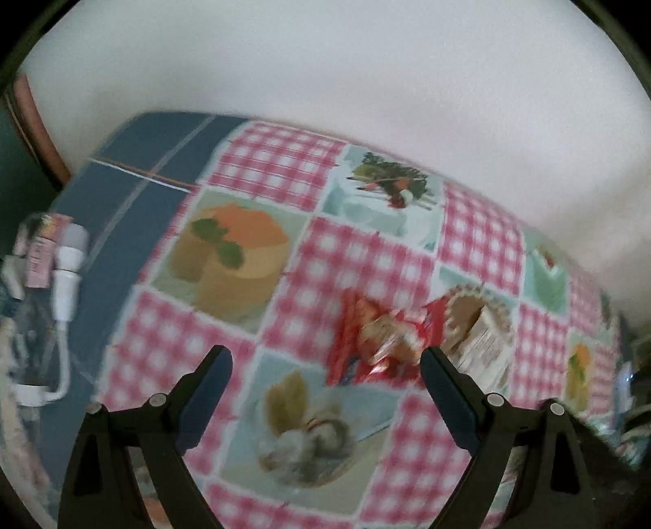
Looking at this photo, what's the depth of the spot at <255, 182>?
Around 22.9 centimetres.
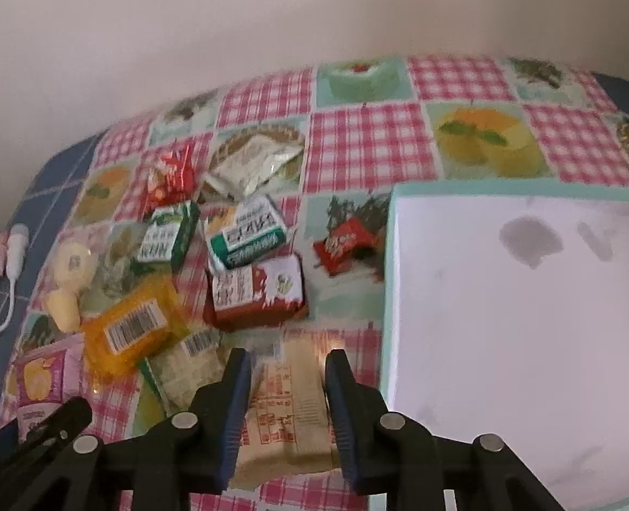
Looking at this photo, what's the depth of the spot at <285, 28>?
Around 37.8 centimetres.
